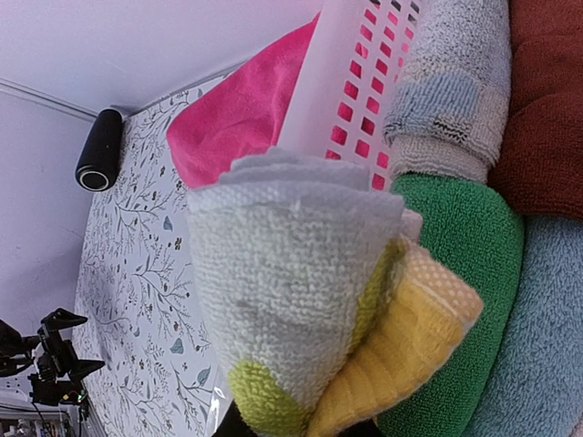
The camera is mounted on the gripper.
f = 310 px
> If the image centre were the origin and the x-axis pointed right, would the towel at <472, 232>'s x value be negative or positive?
positive
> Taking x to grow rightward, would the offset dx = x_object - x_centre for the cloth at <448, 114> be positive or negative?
positive
